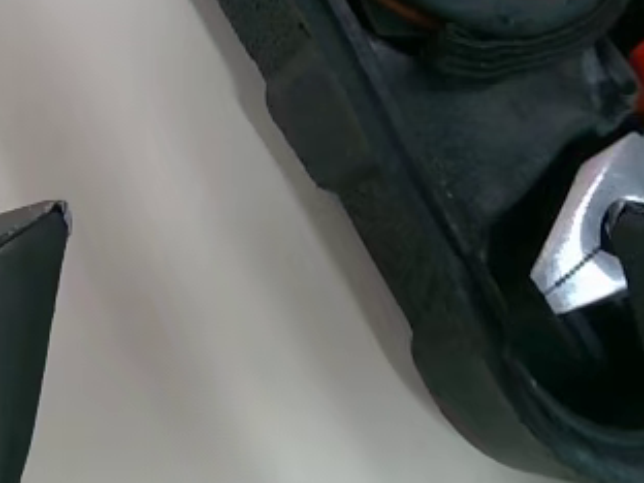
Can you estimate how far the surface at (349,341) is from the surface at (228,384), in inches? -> Around 0.9 inches, point to point.
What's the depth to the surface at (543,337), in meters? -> I'd say 0.119 meters.
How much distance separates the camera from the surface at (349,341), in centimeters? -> It's roughly 13.5 centimeters from the lens.
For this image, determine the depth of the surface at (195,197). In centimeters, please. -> About 12.8 centimeters from the camera.
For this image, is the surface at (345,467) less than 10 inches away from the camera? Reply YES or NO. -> YES.
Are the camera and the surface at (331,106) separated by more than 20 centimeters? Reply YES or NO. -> NO.
